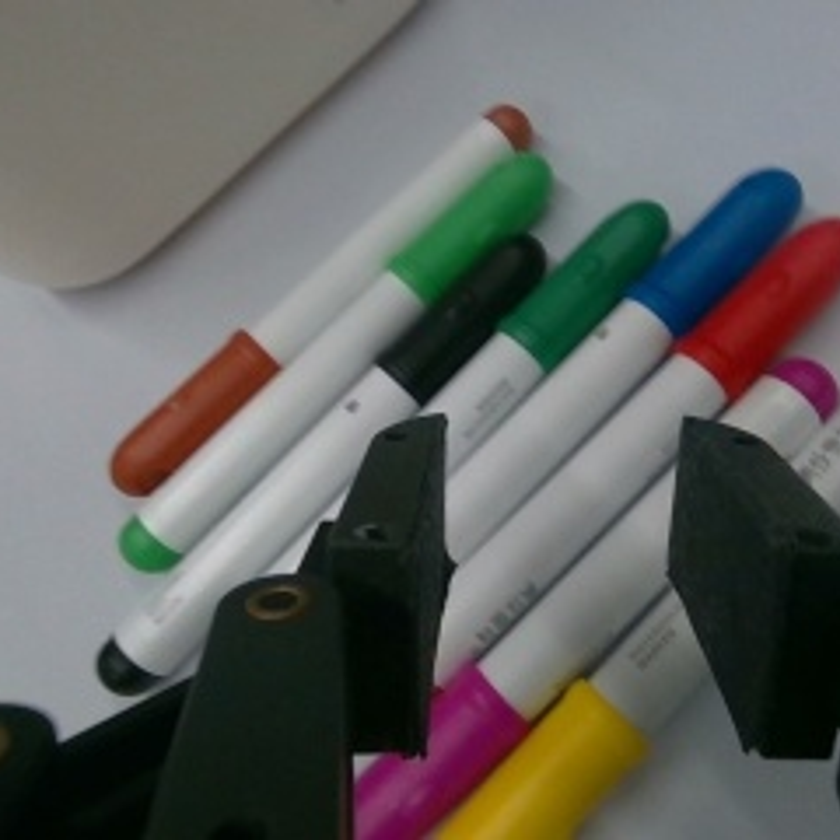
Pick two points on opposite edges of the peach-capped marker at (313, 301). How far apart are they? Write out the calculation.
Actual size ≈ 13.2 cm
Opposite edges: (116, 484), (520, 111)
Size in pixels = √((520 − 116)² + (484 − 111)²) = 550 px
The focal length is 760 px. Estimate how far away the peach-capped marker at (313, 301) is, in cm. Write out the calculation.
Depth = focal length × actual size ÷ size in pixels = 760 × 13.2 ÷ 550 = 18.2 cm
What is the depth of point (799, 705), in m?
0.075
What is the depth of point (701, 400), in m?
0.152
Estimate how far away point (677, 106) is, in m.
0.194
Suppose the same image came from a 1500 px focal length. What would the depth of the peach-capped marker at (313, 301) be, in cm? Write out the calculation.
Depth = focal length × actual size ÷ size in pixels = 1500 × 13.2 ÷ 550 = 36.0 cm
